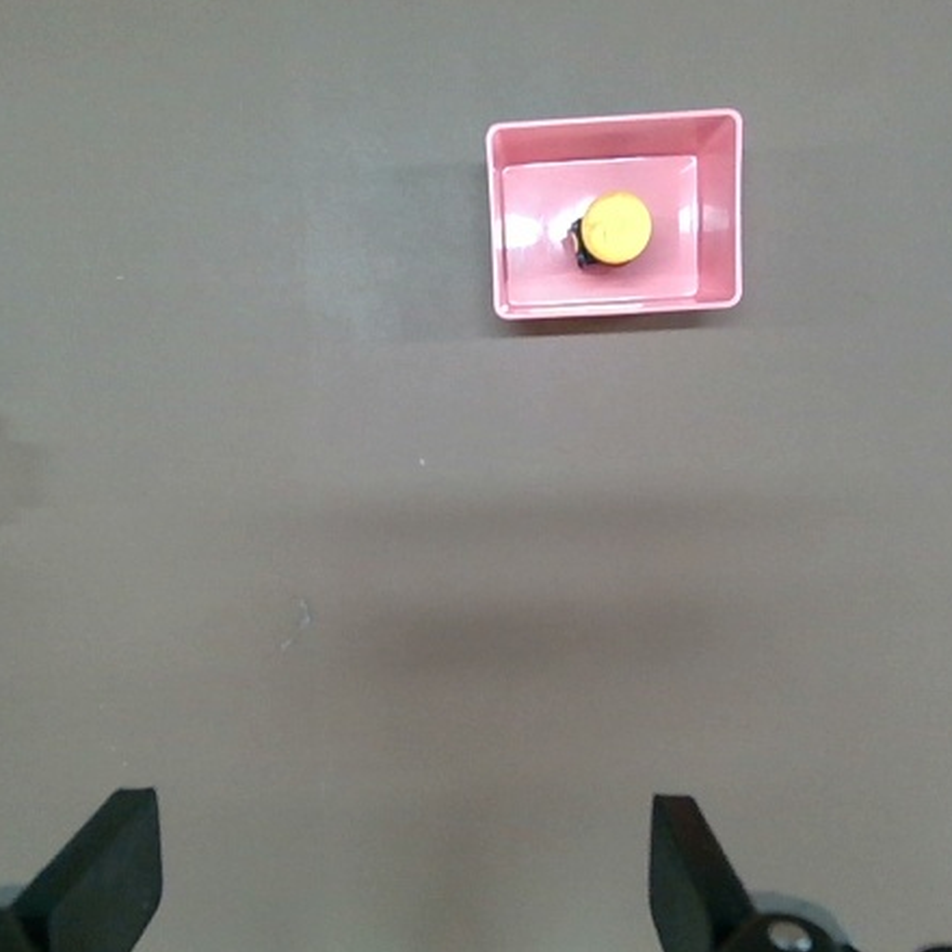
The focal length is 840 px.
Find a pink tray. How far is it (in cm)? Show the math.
Pixel: (676, 161)
Endpoints: (613, 116), (622, 313)
Size in the image = √((622 - 613)² + (313 - 116)²) = 197 px
True size ≈ 12.1 cm
Distance = focal length · true size / size in the image = 840 · 12.1 / 197 = 51.6 cm
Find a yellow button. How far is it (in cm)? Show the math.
Pixel: (615, 228)
Endpoints: (615, 193), (615, 265)
Size in the image = 265 - 193 = 72 px
True size ≈ 3.9 cm
Distance = focal length · true size / size in the image = 840 · 3.9 / 72 = 45.5 cm
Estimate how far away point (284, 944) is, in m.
0.656
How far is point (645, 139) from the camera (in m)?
0.504
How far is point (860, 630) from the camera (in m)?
0.594
